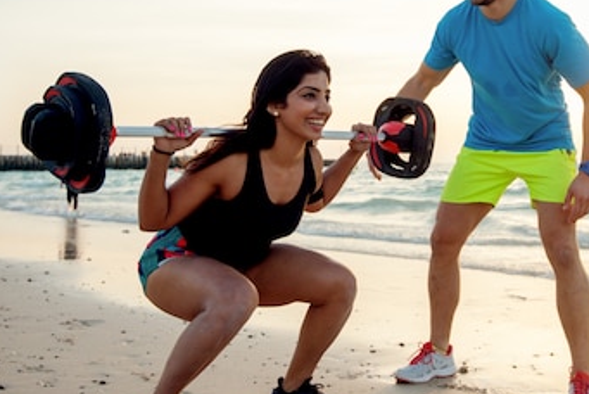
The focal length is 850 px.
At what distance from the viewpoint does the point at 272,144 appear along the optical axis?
3.15m

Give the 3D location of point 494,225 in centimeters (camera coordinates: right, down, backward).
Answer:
(338, 48, -1412)

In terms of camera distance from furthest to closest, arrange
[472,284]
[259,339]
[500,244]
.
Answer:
[500,244] → [472,284] → [259,339]

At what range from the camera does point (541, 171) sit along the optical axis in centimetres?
366

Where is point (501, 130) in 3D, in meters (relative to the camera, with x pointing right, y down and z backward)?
(0.95, -0.30, -3.82)

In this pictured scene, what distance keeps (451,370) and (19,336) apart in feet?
7.79

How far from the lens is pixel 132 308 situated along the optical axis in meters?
5.91

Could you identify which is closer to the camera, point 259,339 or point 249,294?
point 249,294

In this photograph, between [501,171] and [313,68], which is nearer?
[313,68]

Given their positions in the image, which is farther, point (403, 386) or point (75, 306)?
point (75, 306)

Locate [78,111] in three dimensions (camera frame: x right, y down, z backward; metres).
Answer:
(-0.70, -0.28, -2.84)

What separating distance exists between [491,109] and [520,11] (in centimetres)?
48

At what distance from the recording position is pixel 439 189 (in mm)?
25281

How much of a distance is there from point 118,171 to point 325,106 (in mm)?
55736

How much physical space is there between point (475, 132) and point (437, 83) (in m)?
0.34

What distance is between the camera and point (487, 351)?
15.2 ft

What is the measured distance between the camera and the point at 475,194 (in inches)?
153

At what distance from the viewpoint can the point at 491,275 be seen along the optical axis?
7.83 m

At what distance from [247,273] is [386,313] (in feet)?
8.72

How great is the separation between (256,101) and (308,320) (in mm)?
915

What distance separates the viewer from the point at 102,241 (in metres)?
10.9

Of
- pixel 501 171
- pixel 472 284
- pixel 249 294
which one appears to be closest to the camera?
pixel 249 294

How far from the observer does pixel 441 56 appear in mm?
4042
